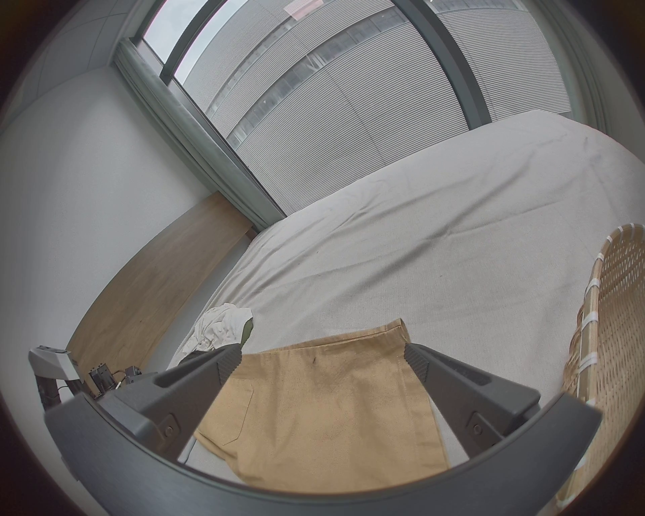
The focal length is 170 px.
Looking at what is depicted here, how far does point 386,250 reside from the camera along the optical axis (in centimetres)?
33.1

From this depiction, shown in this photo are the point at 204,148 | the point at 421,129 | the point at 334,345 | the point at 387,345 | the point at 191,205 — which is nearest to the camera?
the point at 387,345

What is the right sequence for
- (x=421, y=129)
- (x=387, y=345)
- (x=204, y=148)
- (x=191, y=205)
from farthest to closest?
1. (x=191, y=205)
2. (x=204, y=148)
3. (x=421, y=129)
4. (x=387, y=345)

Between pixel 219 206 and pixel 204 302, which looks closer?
pixel 204 302

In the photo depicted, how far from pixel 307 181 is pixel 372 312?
104.0 cm

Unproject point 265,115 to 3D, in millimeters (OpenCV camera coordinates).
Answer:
(-346, -889, 863)

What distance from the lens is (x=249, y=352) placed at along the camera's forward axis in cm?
35.8

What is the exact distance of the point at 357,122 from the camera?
0.785m

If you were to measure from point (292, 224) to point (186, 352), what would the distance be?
761mm

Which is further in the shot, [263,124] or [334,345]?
[263,124]

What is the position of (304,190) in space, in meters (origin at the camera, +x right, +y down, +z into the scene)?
(-0.117, -0.462, 1.138)

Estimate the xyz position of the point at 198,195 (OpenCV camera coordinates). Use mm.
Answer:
(-922, -470, 1092)

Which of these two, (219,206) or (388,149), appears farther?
(219,206)

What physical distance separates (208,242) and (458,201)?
123.5cm

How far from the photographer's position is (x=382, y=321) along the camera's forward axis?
229 millimetres

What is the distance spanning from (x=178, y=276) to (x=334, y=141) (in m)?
1.172

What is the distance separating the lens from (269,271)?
0.616m

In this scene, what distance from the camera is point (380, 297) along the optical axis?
0.262m

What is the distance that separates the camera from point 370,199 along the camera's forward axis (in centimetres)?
56.6

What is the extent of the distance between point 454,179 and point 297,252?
51.5 centimetres

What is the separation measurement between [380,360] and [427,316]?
8.1 centimetres

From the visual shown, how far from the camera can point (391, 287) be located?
263 mm

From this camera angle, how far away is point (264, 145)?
100.3 centimetres
